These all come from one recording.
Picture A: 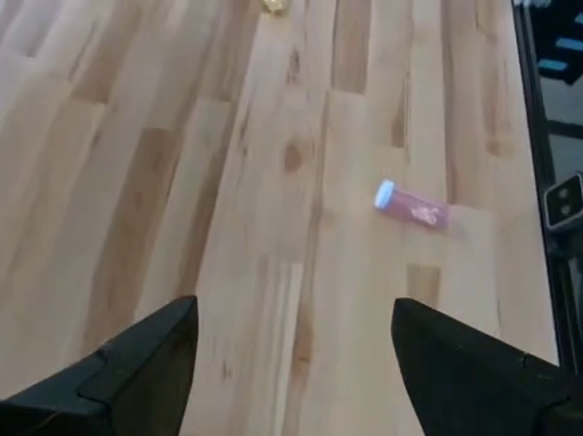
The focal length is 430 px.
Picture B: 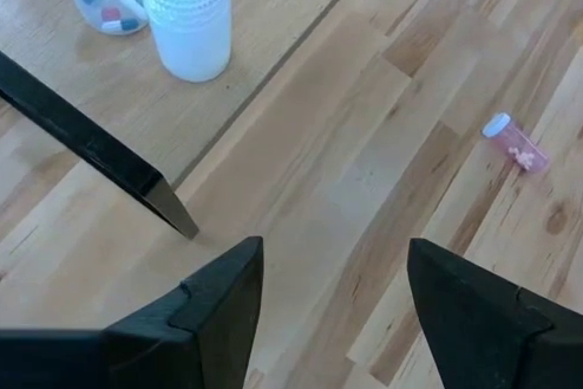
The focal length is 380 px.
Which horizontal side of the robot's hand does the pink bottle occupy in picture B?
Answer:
right
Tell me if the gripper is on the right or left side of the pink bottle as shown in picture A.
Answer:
left
